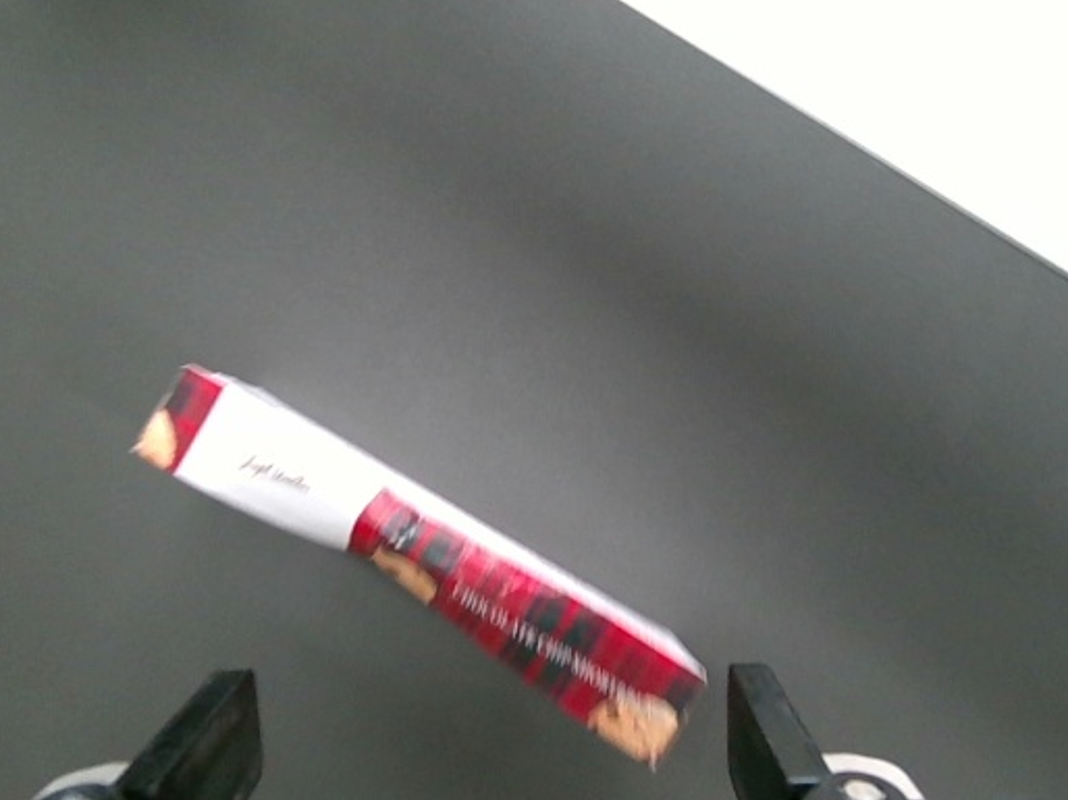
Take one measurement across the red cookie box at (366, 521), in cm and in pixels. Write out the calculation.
Actual span ≈ 24.9 cm
Opposite edges: (164, 397), (685, 716)
Span in the image = √((685 − 164)² + (716 − 397)²) = 611 px
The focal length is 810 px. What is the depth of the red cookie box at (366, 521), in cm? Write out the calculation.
Distance from the camera = focal length × actual span / span in the image = 810 × 24.9 / 611 = 33.0 cm
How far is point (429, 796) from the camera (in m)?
0.382
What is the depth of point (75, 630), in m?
0.389
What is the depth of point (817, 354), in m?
0.416
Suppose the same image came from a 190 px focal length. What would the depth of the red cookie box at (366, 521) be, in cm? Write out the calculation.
Distance from the camera = focal length × actual span / span in the image = 190 × 24.9 / 611 = 7.7 cm
